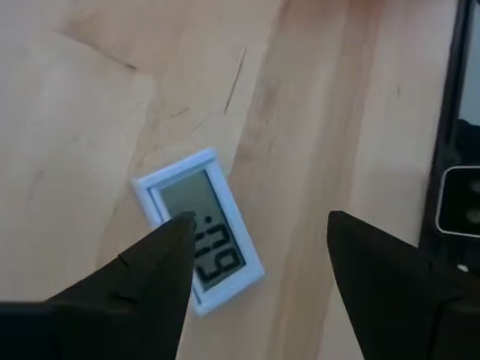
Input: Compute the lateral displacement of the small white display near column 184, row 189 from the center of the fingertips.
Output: Left 1.2 inches
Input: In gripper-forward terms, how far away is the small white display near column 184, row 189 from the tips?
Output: 1.7 inches
